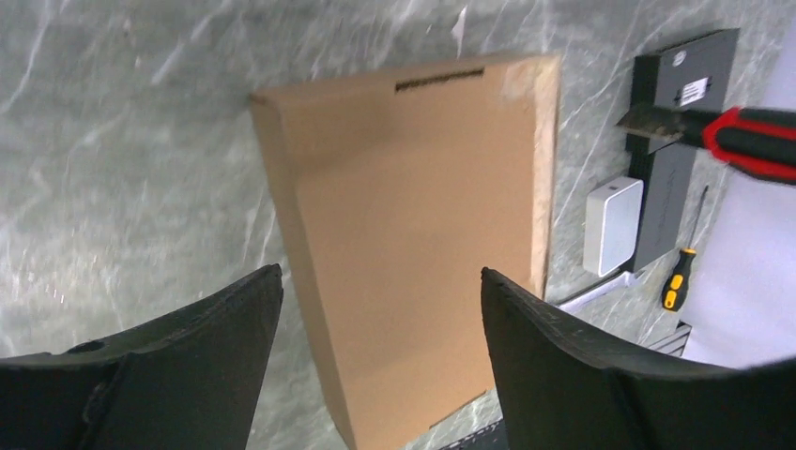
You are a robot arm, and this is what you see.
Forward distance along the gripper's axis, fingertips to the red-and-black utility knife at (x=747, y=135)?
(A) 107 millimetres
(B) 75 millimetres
B

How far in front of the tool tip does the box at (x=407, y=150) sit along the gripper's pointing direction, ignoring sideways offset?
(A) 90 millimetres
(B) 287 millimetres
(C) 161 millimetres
A

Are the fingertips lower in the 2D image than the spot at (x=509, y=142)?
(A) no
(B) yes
B

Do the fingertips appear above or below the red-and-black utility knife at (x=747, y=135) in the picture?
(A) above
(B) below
B

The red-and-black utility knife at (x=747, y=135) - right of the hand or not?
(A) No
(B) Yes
B

